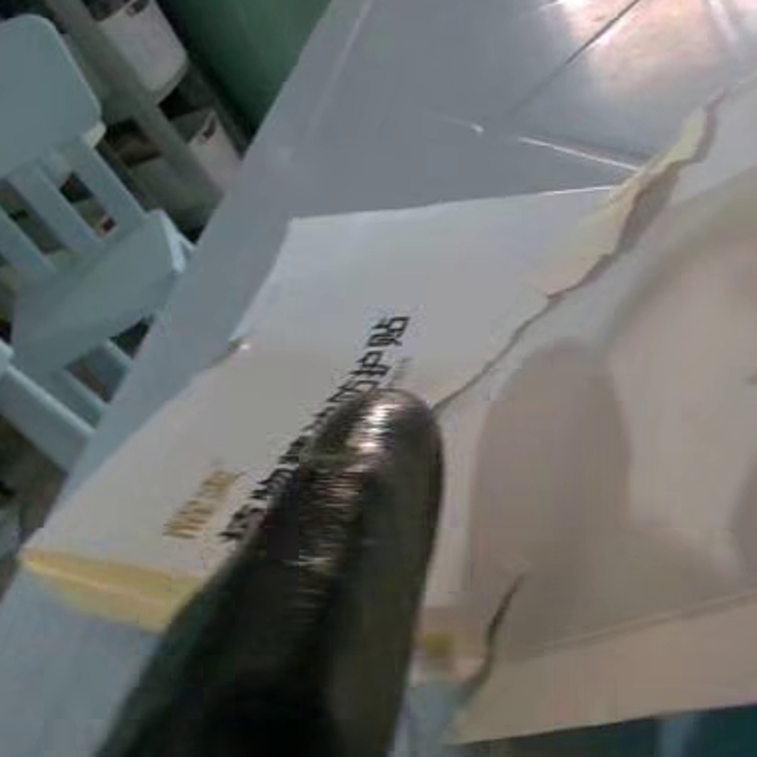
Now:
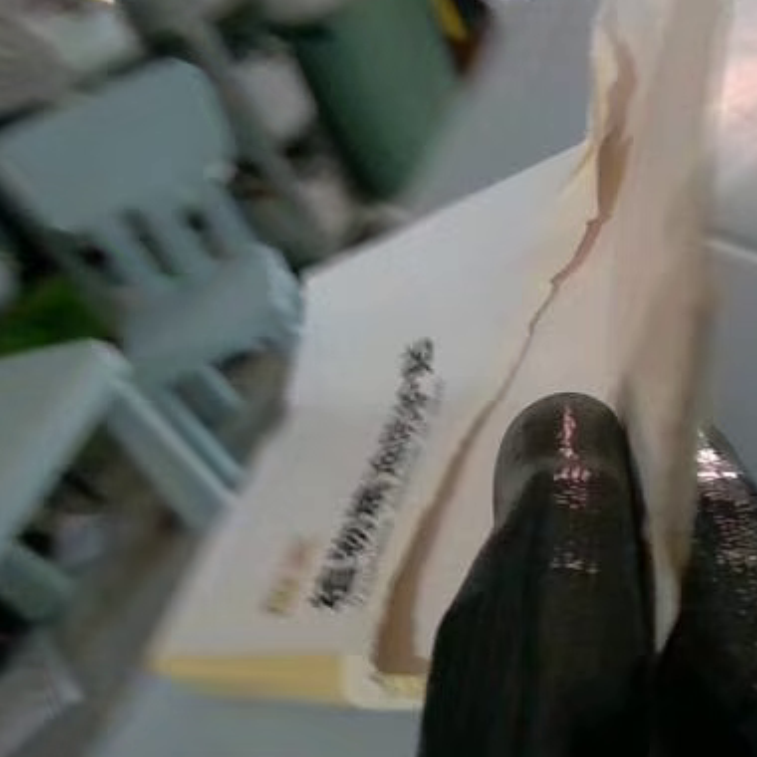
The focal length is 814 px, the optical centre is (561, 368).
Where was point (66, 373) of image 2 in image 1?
out of view
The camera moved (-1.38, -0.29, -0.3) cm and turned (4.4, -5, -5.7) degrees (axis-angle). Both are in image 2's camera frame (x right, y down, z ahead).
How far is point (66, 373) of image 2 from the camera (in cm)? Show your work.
Same point in image 1: out of view, so can't triangulate
Depth ≈ 89.9 cm
